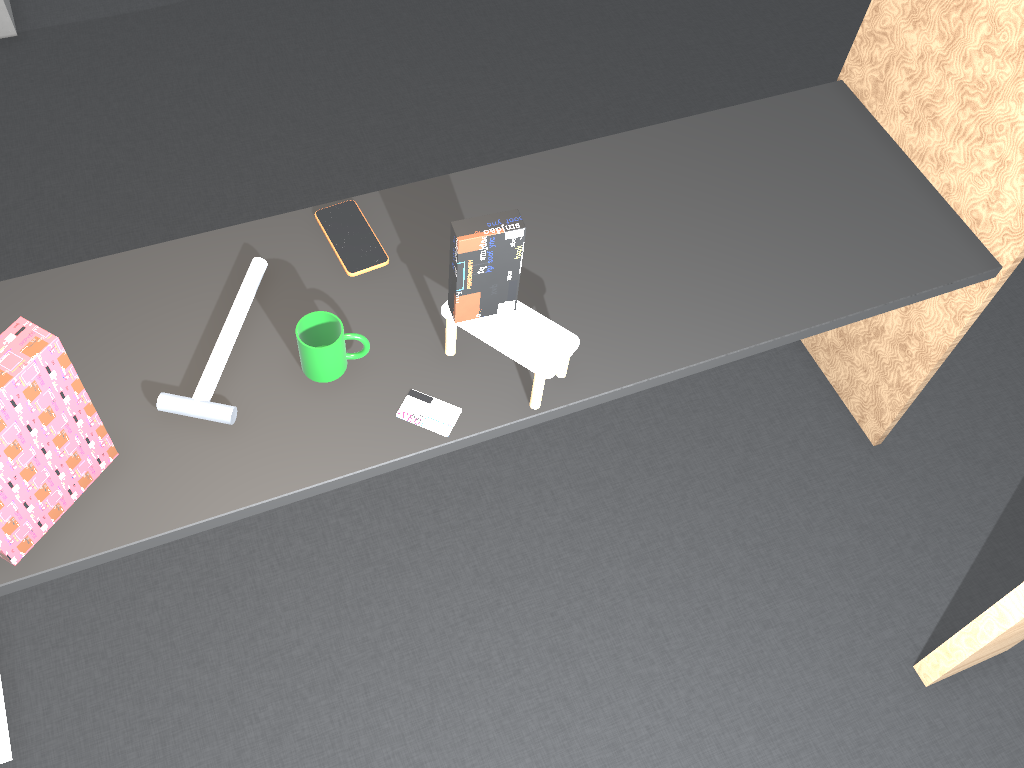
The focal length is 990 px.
Question: Please report the distance between the lens and the phone at <351, 238>.
Answer: 5 feet

Question: What is the Euclidean distance between the hammer at <218, 358> and the phone at <351, 238>?
Answer: 1 foot

Question: How far are the surface at <531, 340> and the mug at <323, 335> from each other?
Answer: 1 foot

Question: What depth does the camera see the surface at <368, 266> at?
Answer: 5 feet

Question: How far is the hammer at <218, 358> from where the picture was taken?
Answer: 5 feet

Question: Say whether the surface at <415, 415> sits closer to the lens than the surface at <954, 614> does. (yes/no)
Answer: yes

